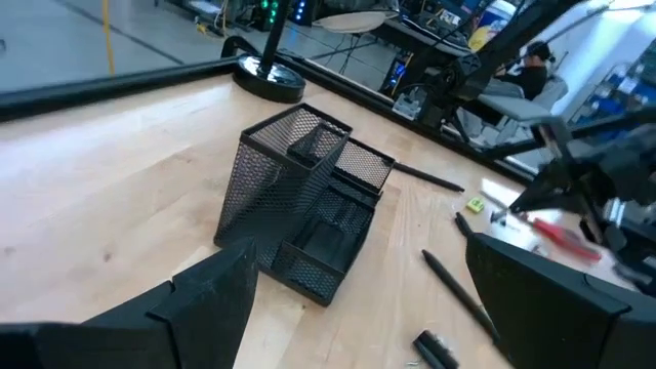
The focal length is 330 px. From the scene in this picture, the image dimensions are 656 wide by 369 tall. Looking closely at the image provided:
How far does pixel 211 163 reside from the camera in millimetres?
344

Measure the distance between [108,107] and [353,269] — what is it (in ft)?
1.021

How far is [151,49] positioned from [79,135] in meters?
2.971

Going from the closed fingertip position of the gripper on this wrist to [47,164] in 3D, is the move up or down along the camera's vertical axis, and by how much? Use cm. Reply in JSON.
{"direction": "up", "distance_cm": 3.8}

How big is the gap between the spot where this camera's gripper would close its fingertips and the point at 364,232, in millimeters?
193

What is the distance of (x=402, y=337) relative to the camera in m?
0.254

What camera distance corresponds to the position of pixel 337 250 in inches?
11.90

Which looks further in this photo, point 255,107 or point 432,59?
point 432,59

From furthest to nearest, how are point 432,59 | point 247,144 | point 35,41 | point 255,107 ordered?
point 35,41 → point 432,59 → point 255,107 → point 247,144

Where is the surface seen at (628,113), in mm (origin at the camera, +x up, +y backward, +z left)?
(129, -569, -516)

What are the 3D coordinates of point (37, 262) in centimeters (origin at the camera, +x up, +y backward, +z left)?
(-4.5, -19.7, 17.6)

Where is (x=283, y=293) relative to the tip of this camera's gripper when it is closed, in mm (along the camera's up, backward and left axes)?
(-60, -137, 45)

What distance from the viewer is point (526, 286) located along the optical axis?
0.078 metres

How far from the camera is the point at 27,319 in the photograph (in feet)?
0.566

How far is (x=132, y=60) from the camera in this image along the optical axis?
244.4 cm

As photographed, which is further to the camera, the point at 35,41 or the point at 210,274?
the point at 35,41

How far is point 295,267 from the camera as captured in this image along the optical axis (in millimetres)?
246

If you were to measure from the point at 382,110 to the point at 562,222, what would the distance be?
0.394m

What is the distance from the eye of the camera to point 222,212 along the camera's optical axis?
0.793 feet

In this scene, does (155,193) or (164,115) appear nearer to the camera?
(155,193)

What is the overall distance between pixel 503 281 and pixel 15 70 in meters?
2.589

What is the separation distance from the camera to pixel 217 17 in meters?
3.598

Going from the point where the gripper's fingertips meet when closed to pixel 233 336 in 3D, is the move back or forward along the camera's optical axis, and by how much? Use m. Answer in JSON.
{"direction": "back", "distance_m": 0.025}

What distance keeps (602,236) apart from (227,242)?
44.0 cm

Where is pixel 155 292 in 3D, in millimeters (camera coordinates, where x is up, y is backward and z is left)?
(-22, -69, 37)

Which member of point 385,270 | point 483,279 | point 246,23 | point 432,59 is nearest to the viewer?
point 483,279

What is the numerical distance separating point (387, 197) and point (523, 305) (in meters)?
0.350
